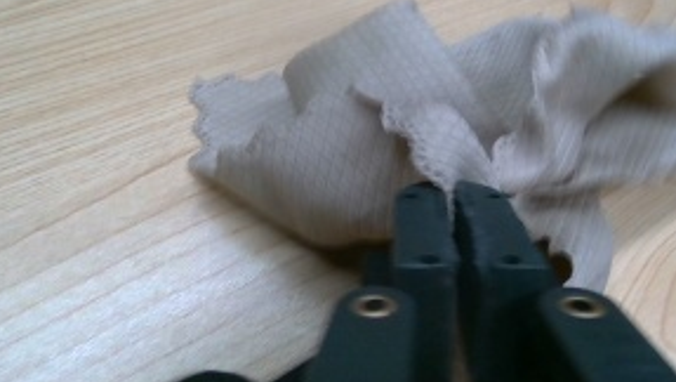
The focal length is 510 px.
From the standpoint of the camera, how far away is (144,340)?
0.127 meters

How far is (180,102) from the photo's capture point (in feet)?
0.551

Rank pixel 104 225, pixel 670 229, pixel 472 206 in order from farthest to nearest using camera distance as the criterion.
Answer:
1. pixel 670 229
2. pixel 104 225
3. pixel 472 206

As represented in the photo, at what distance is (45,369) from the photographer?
121 millimetres

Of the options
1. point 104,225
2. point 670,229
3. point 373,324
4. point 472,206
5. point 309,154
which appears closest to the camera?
point 373,324

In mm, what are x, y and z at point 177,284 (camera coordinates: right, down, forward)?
(-40, 24, 135)

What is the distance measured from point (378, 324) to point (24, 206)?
0.115m

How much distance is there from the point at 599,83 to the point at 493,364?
0.364 ft

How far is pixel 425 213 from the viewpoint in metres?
0.092

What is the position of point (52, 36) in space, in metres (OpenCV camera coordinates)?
(-0.091, -0.050, 0.176)

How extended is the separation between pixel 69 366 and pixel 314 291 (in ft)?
0.191

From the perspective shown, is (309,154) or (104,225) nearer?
(309,154)

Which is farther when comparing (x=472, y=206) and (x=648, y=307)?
(x=648, y=307)

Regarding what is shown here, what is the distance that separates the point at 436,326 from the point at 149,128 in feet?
0.386

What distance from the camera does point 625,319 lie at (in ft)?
0.209

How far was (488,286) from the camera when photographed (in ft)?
0.244

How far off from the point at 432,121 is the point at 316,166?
0.093 feet

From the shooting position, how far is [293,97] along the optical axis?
0.147 meters

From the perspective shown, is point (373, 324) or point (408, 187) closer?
point (373, 324)

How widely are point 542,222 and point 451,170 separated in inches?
2.18

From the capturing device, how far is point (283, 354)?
128mm

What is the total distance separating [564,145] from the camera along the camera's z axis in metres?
0.150

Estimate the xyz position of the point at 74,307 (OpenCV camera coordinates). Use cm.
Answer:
(-6.2, 2.8, 12.9)
